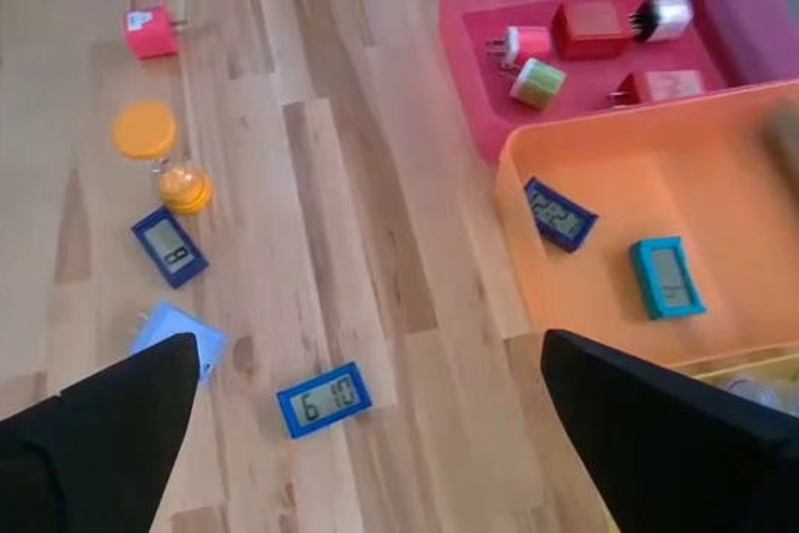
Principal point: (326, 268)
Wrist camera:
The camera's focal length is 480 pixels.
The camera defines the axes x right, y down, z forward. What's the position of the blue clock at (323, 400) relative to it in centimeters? (-0.8, 9.7, 34.8)
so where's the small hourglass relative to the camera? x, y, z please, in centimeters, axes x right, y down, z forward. (-12.8, -9.6, 32.5)
